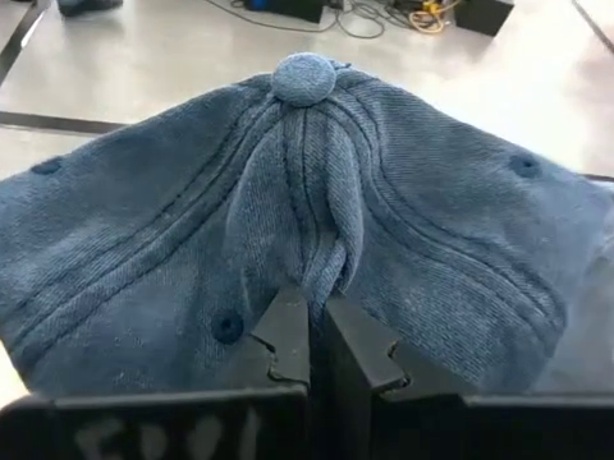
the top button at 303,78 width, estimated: 0.02 m
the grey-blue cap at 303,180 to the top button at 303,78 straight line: 0.03 m
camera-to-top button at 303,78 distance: 0.12 m
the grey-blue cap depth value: 0.11 m
